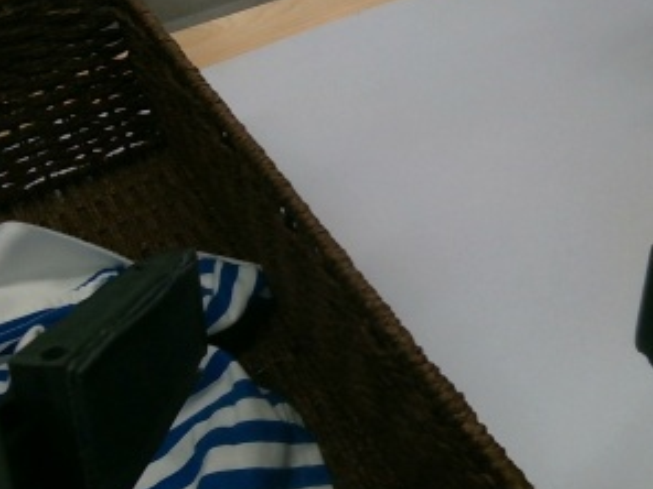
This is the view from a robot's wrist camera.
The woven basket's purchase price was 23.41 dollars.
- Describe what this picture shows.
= A dark gripper finger reaches over a brown woven basket holding a blue and white striped cloth, next to a plain pale surface with a light wooden edge.
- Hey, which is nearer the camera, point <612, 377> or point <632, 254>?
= point <612, 377>
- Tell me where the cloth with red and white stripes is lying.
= The striped cloth is blue and white, not red and white, and it is lying in the woven basket.
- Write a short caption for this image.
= Striped fabric in a woven basket
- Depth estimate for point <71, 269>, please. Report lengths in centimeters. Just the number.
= 24.8
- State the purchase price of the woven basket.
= 23.41 dollars
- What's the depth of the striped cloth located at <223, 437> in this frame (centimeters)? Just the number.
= 20.0
